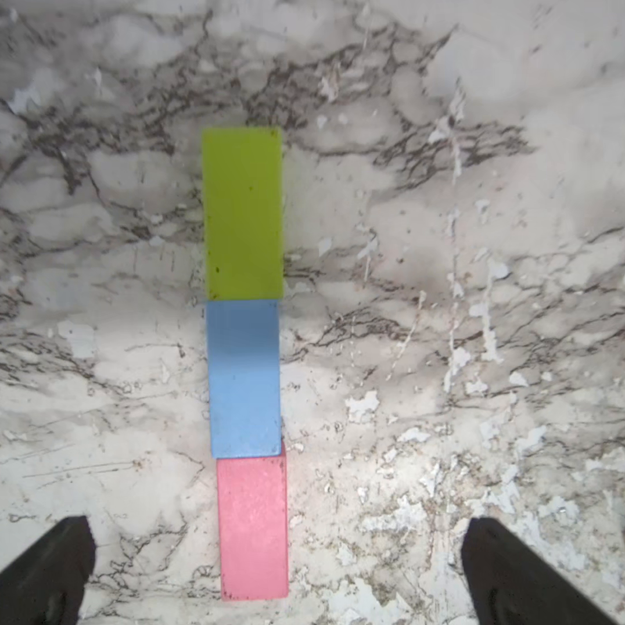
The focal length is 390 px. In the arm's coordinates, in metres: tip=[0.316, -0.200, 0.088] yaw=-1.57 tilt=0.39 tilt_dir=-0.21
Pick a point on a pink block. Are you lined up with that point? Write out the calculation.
Pink block: pixel (252, 566)
Going straight down, the gripper lands at: (261, 432)
Gap right in the image ~ -0.004 m
Gap up in the image ~ -0.052 m
Image right, in the arm's axes = (cos(yaw), sin(yaw)) = (cos(-1.57), sin(-1.57)) = (0.001, -1.000)
Image up, in the arm's axes = (-sin(yaw), cos(yaw)) = (1.000, 0.001)
Move = gap right * image right + gap up * image up = -0.004 * (0.001, -1.000) + (-0.052) * (1.000, 0.001) = (-0.052, 0.004) m
New position = tip + move = (0.316, -0.200) + (-0.052, 0.004) = (0.264, -0.196) m
Length of the move = sqrt((-0.052)**2 + 0.004**2) = 0.052 m
Lined up (within 0.02 m)? 0.052 >= 0.02, so no
